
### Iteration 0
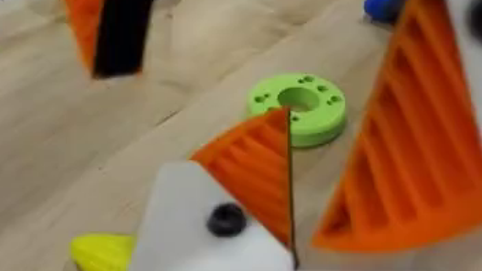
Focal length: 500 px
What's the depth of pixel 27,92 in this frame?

It's about 486 mm away.

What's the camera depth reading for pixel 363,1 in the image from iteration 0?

About 640 mm.

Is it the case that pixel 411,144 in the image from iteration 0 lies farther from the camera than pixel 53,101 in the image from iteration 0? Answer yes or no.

no


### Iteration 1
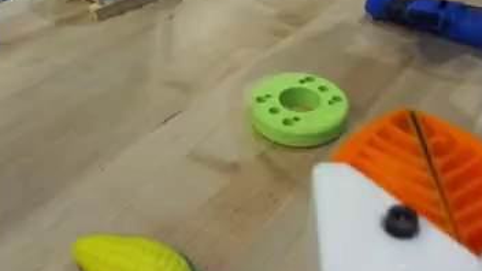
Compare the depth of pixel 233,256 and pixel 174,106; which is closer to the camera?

Pixel 233,256 is nearer.

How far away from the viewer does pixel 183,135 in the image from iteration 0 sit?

About 439 mm.

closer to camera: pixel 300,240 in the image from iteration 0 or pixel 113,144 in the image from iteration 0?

Pretty sure it's pixel 300,240 in the image from iteration 0.

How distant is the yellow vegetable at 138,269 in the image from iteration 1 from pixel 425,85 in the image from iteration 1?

About 336 mm apart.

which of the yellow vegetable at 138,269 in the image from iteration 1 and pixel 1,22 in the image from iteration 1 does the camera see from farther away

My answer is pixel 1,22 in the image from iteration 1.

